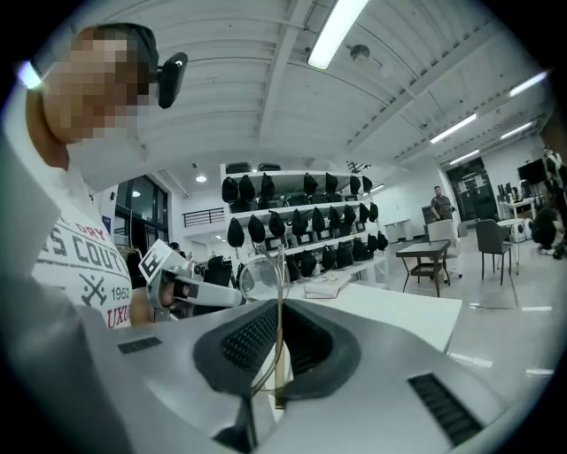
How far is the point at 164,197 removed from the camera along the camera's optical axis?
4.735m

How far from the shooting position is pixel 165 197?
478.7cm

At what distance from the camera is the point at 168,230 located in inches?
186.93

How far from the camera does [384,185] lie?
14.060 feet

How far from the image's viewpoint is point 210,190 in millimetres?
6370

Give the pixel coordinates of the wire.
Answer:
(279, 293)

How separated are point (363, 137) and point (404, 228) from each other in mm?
3548

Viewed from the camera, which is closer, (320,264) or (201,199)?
(320,264)

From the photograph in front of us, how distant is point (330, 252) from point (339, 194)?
3.131 ft

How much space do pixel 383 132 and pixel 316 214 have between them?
8.601ft

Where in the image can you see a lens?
(260,276)

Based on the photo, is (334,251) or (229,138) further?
(229,138)

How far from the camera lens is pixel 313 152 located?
2.258 metres

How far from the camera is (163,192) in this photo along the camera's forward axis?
467.0 cm

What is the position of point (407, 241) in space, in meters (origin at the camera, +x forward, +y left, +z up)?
(3.662, -4.281, -0.382)

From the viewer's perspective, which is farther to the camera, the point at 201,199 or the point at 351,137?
the point at 201,199

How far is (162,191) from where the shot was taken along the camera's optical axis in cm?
457.7

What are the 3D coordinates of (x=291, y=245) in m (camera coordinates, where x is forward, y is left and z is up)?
(1.472, -0.091, -0.162)

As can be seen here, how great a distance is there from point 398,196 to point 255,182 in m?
5.033
